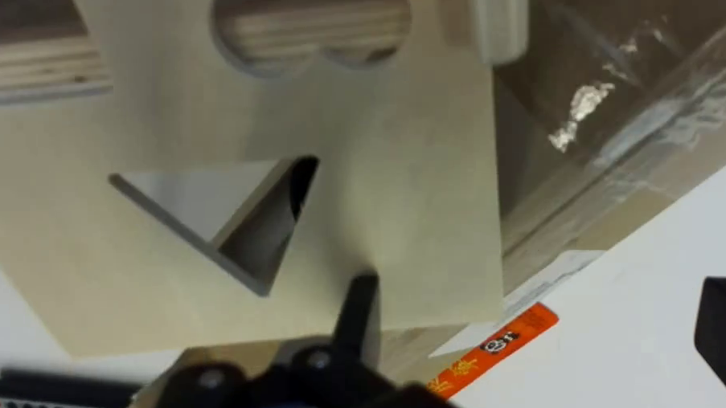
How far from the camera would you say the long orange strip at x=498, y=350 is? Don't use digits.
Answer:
fourteen inches
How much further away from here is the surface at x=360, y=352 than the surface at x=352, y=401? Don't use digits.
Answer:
one inch
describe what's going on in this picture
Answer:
a close, slightly blurry view looks down on a pale wooden-looking board with cutouts in it, with a dark gripper part in front of it at the bottom. shiny brown tape-like material and a printed strip are next to it, on a white surface.
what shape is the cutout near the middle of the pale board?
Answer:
it's a triangle.
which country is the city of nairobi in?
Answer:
kenya
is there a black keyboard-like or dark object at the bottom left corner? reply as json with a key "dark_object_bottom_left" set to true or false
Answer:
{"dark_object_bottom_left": true}
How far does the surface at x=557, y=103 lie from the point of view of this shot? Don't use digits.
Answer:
five inches
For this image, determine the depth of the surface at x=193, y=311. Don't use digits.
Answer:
six inches
